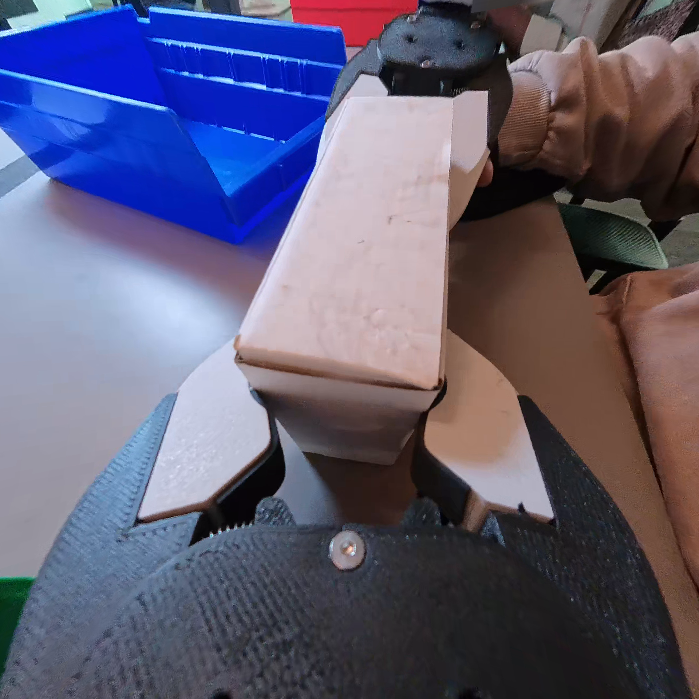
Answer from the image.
Say whether the spot at column 166, row 461 is located less than 5 inches from the camera that shot this.
A. No
B. Yes
=> B. Yes
As seen in the photo, which lies farther from the camera: the spot at column 183, row 209 or the spot at column 352, row 413?
A. the spot at column 352, row 413
B. the spot at column 183, row 209
=> B. the spot at column 183, row 209
Let me know the depth of the spot at column 694, row 567.
A. 5.2 inches
B. 7.3 inches
C. 10.2 inches
D. 14.3 inches
=> A. 5.2 inches
Which is the closer of the two, the spot at column 143, row 401 or the spot at column 92, row 166?
A. the spot at column 92, row 166
B. the spot at column 143, row 401
=> B. the spot at column 143, row 401
how far away is the spot at column 92, row 166 from the spot at column 352, row 413
A. 13.4 inches
B. 8.8 inches
C. 20.4 inches
D. 31.2 inches
=> A. 13.4 inches
From the camera, how far is the spot at column 578, row 274?
A. 26.4 inches
B. 18.7 inches
C. 9.4 inches
D. 13.2 inches
=> C. 9.4 inches
What is the direct line distance between the spot at column 578, row 274 and the spot at column 183, row 209?
A. 13.1 inches
B. 22.5 inches
C. 7.6 inches
=> A. 13.1 inches
